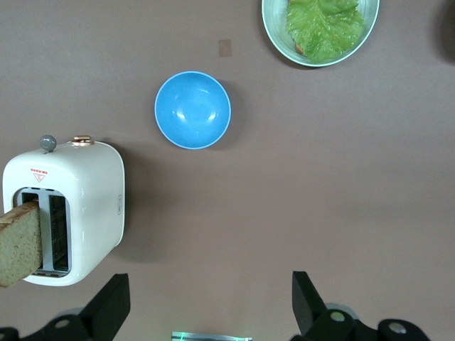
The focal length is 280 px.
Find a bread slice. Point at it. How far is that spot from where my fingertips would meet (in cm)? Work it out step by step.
Where the fingertips would meet: at (212, 277), depth ≈ 16.4 cm
Bread slice: at (18, 242), depth ≈ 39.7 cm
Forward = object depth − fingertip depth = 39.7 − 16.4 = 23.3 cm
Right of the fingertips ≈ -29.7 cm
Down from the fingertips ≈ 3.8 cm
Straight-line distance = √(forward² + right² + down²) = √(23.3² + (-29.7)² + 3.8²) = 37.9 cm
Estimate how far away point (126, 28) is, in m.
0.51
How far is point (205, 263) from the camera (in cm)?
61.1
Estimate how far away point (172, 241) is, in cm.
60.1
